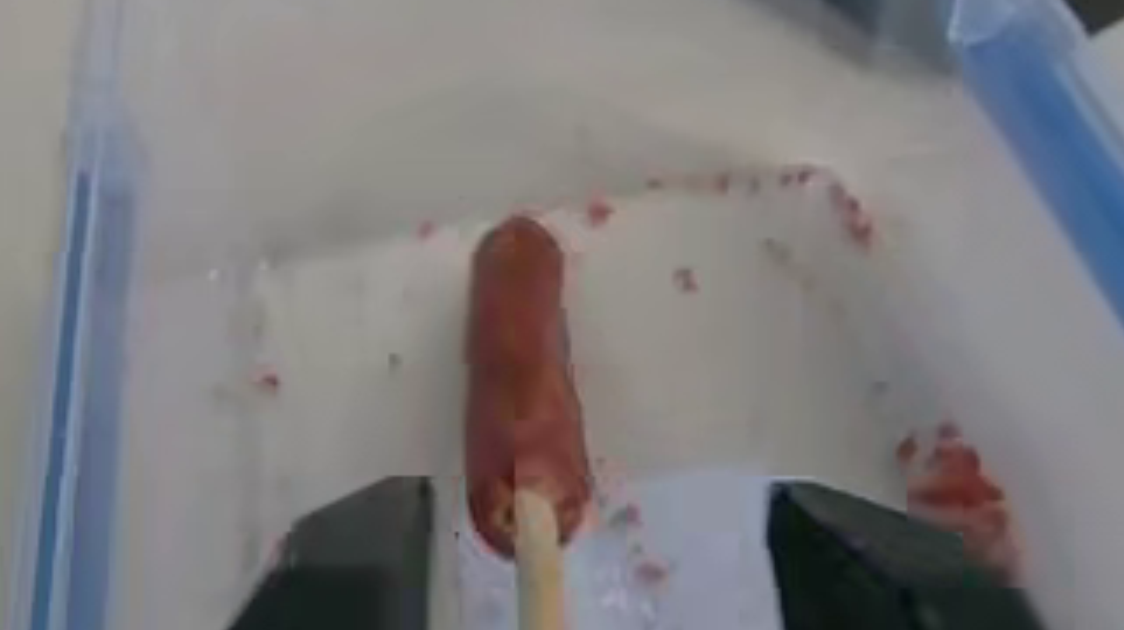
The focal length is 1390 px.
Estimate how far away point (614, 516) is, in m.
0.231
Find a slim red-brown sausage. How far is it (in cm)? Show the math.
Location: (526, 421)
Endpoints: (469, 390), (573, 380)
Apparent size = sqrt((573 - 469)^2 + (390 - 380)^2) = 104 px
Actual size: about 1.4 cm
Distance = focal length * actual size / apparent size = 1390 * 1.4 / 104 = 18.7 cm
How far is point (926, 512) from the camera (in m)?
0.222
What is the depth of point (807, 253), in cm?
26.5
